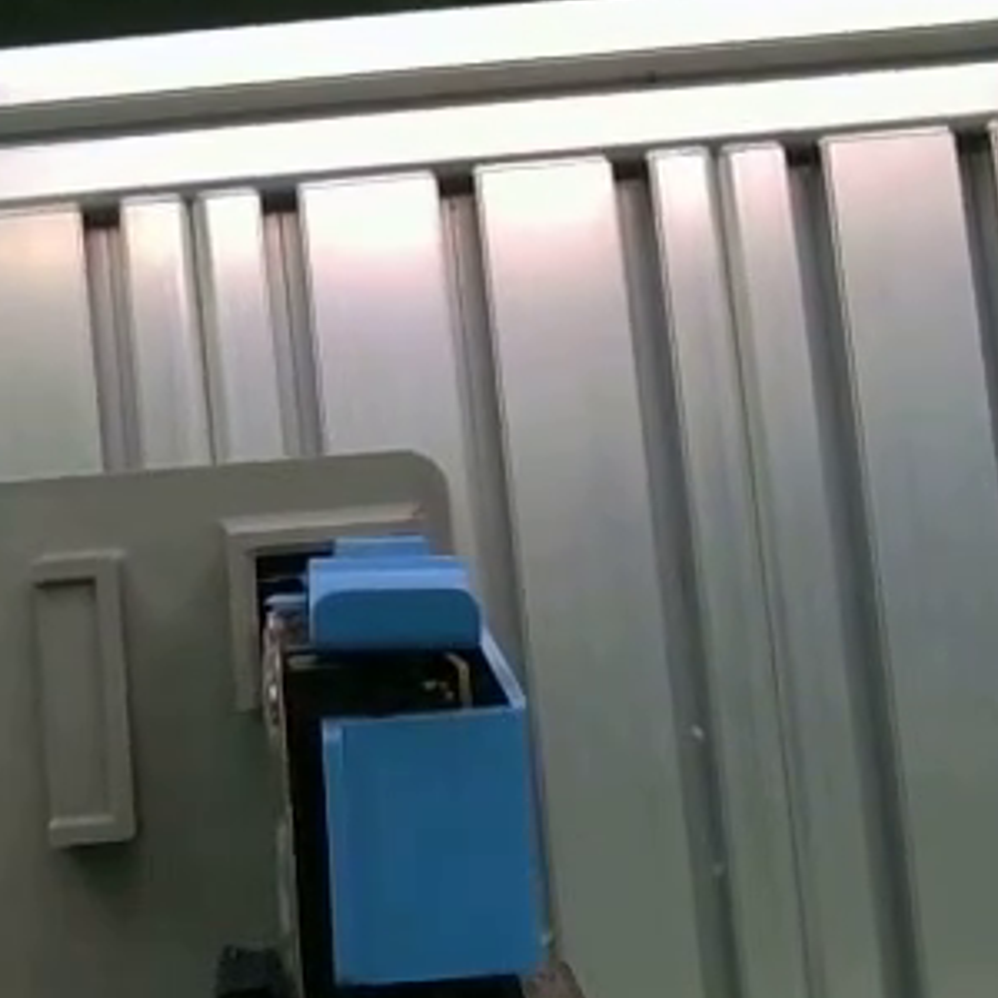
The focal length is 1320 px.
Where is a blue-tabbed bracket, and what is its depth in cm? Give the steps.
Position in the image: (430, 810)
Endpoints: (324, 766), (530, 749)
Size in pixels = √((530 − 324)² + (766 − 749)²) = 207 px
Physical size ≈ 2.0 cm
Distance from the camera = focal length × physical size ÷ size in pixels = 1320 × 2.0 ÷ 207 = 12.8 cm
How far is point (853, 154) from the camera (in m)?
0.29
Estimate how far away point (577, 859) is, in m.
0.29
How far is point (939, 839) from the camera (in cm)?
28.9
